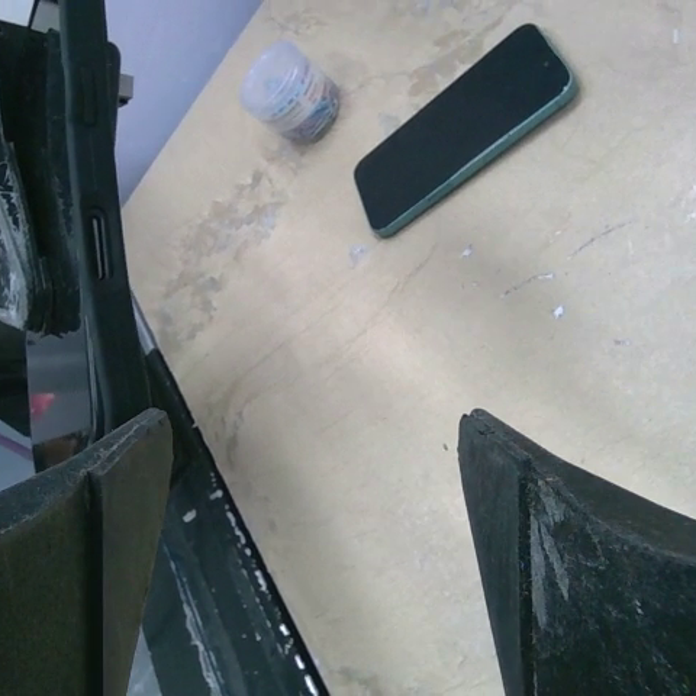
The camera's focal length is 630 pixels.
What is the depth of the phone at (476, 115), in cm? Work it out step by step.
True span ≈ 14.3 cm
Endpoints: (361, 202), (556, 55)
Span in pixels = √((556 − 361)² + (202 − 55)²) = 244 px
Depth = focal length × true span / span in pixels = 630 × 14.3 / 244 = 36.9 cm
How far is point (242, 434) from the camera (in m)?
0.45
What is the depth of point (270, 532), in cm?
40.3
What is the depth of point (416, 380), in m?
0.36
